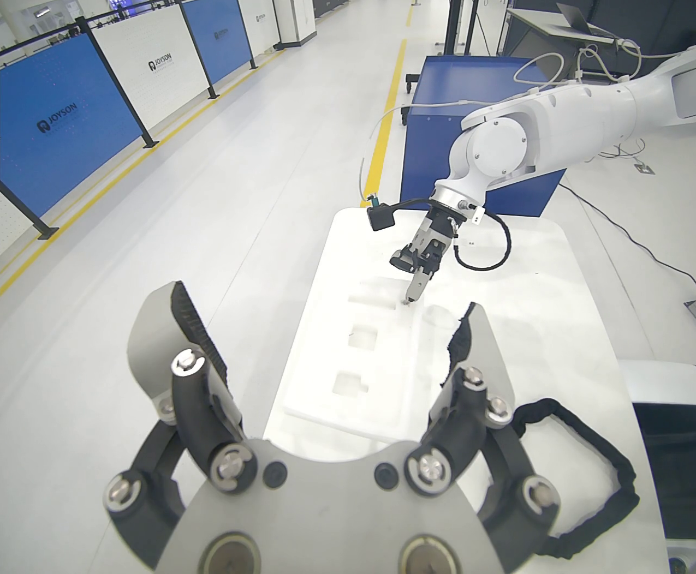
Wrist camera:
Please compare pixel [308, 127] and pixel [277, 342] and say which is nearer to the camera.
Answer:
Should be pixel [277, 342].
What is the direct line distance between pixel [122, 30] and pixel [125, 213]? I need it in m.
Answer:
Roughly 1.93 m in a straight line.
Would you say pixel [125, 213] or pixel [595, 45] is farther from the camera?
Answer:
It would be pixel [125, 213].
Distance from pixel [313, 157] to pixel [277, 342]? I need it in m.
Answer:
Roughly 1.70 m.
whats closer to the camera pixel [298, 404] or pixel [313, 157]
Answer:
I'd say pixel [298, 404].
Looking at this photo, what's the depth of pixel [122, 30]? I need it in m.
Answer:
About 2.14 m from the camera.
